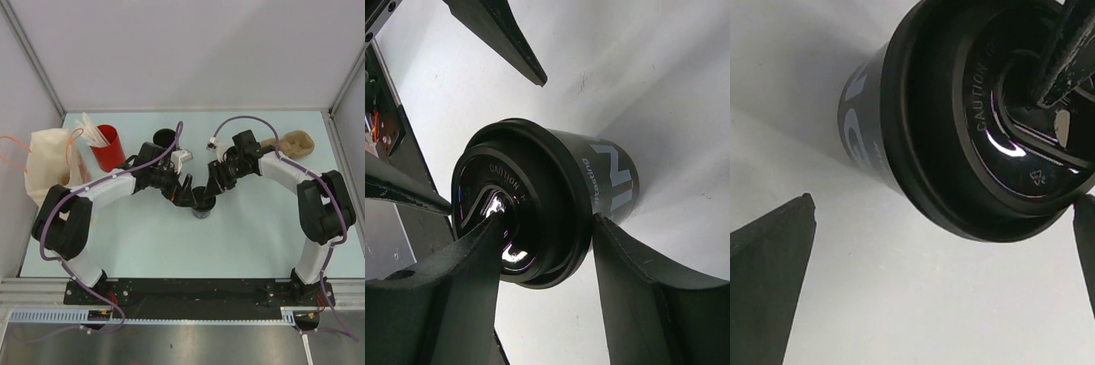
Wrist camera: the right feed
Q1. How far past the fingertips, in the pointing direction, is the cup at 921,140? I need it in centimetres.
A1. 0.6 cm

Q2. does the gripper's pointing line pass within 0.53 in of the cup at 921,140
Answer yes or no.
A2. No

